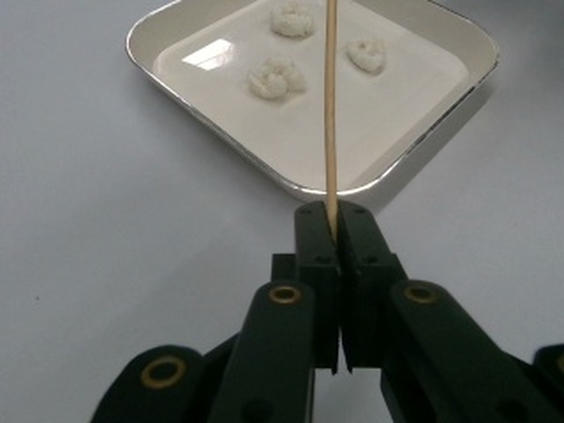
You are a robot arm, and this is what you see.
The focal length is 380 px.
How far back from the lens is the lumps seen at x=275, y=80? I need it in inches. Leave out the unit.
7.3
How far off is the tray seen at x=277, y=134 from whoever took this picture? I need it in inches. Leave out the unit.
7.1
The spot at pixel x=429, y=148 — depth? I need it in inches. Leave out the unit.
7.1
